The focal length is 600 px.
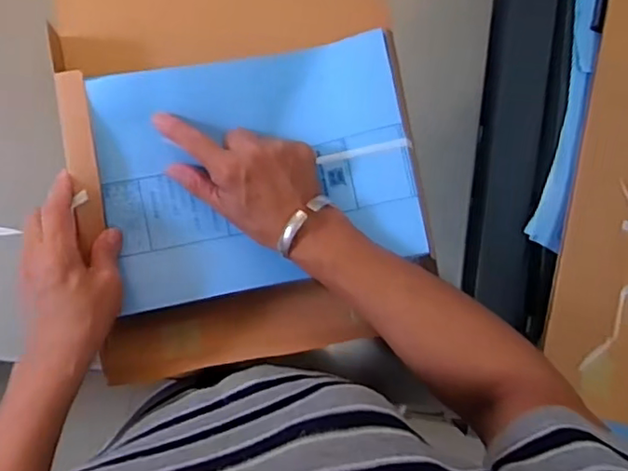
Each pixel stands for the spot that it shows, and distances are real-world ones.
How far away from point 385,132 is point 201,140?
0.541ft

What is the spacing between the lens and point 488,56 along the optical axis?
63.8 centimetres

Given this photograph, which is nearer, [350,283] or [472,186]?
[350,283]

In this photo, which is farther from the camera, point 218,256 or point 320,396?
point 218,256

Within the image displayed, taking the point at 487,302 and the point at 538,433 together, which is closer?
the point at 538,433

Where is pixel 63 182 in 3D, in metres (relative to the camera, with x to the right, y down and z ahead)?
(-0.214, -0.045, 0.511)

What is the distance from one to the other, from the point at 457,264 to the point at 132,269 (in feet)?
1.067

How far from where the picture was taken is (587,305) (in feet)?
1.985

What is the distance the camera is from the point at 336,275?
1.649 feet

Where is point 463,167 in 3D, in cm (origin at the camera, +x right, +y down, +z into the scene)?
(16.1, -7.4, 64.2)

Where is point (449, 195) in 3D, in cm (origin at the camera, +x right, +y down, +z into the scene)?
(14.8, -4.4, 65.3)

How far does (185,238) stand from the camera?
54.3 centimetres

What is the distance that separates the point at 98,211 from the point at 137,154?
62mm

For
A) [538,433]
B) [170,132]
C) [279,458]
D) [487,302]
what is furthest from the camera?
[487,302]

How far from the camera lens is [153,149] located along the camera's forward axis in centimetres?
54.3

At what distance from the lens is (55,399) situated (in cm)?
45.3

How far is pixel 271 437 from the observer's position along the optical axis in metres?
0.351

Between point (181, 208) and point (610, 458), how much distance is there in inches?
15.24

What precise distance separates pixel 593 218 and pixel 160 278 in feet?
1.453

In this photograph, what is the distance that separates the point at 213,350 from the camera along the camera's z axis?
1.838ft

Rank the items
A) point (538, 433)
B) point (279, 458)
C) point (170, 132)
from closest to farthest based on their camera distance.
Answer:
point (279, 458) → point (538, 433) → point (170, 132)

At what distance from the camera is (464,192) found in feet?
2.080

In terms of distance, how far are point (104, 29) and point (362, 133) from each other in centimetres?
33.6
